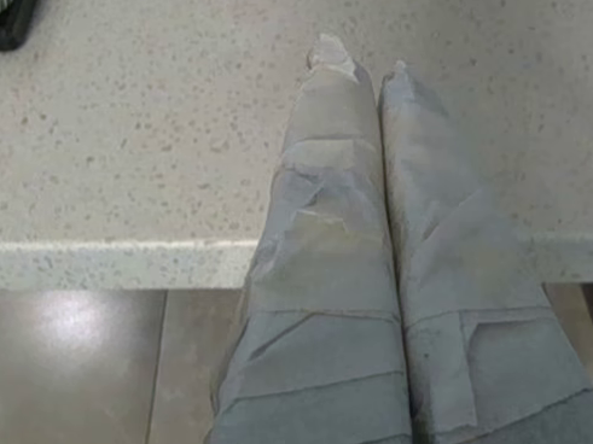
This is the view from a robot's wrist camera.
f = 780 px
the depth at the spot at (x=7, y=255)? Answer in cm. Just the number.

33.0

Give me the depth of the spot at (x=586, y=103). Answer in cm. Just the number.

34.2

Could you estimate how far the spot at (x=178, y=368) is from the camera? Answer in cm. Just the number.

120.3

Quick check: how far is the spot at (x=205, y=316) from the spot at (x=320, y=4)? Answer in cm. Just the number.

91.2

